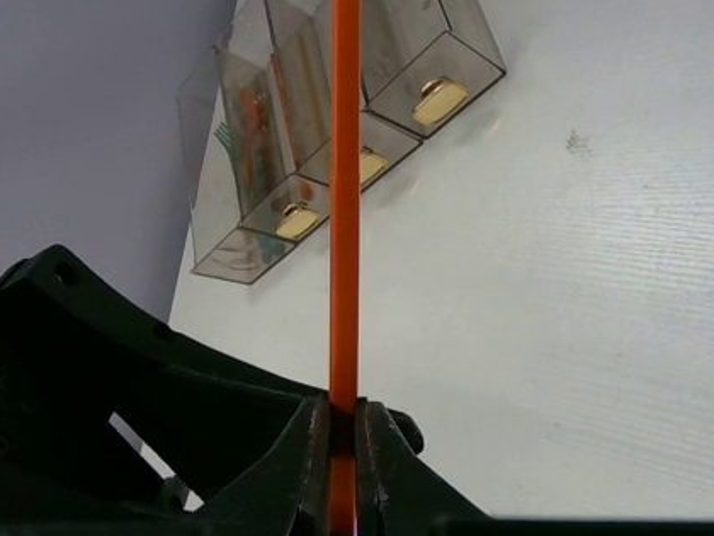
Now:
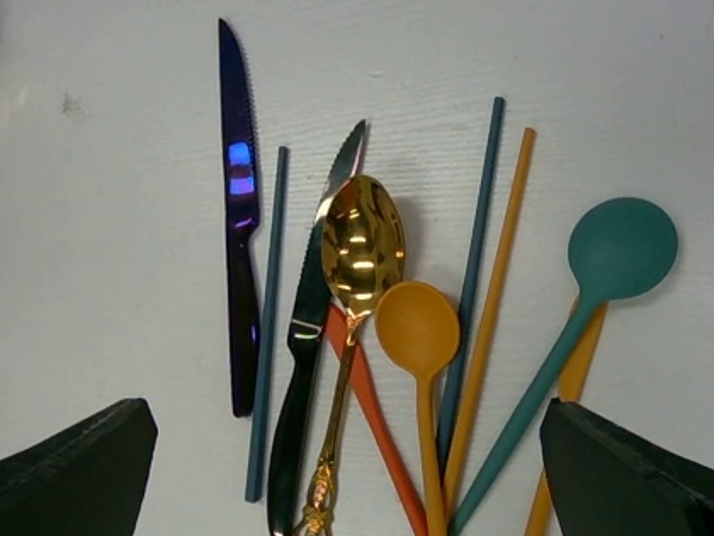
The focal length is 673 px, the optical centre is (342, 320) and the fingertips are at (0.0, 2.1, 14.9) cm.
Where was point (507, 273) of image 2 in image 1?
out of view
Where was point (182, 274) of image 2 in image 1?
[681, 334]
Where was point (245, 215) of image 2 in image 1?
out of view
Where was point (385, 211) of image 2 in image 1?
out of view
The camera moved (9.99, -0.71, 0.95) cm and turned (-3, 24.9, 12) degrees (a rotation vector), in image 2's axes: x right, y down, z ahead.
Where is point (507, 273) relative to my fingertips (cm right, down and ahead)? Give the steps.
Same point in image 1: out of view, so can't triangulate
Estimated depth ≈ 30.0 cm
Right of the camera = (x - centre x) × depth / focal length = (507 - 342) × 30.0 / 673 = 7.4 cm
Down from the camera = (y - centre y) × depth / focal length = (273 - 320) × 30.0 / 673 = -2.1 cm
Offset = (right, down, depth) - fingertips = (7.4, -2.1, 30.0) - (0.0, 2.1, 14.9) = (7.4, -4.2, 15.1) cm
Between the fingers? no
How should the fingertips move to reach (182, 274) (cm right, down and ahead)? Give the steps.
Same point in image 1: (681, 334)
Lens distortion: small
Corrected for the turn = (681, 334) rotated by (3, -24.9, -12) degrees = (358, 264)
Disparity in x = 358 - 182 = 176 px
Pixels from centre = 358 - 342 = 16 px
Depth = (focal length × move right - pixels from centre × move ahead) / disparity = (673 × 9.99 - 16 × 0.95) / 176 = (6723.27 - 15.2) / 176 = 6708.07 / 176 = 38.1 cm
Right of the camera = (x - centre x) × depth / focal length = (182 - 342) × 38.1 / 673 = -9.1 cm
Down from the camera = (y - centre y) × depth / focal length = (274 - 320) × 38.1 / 673 = -2.6 cm
Offset = (right, down, depth) - fingertips = (-9.1, -2.6, 38.1) - (0.0, 2.1, 14.9) = (-9.1, -4.7, 23.2) cm
Between the fingers? no
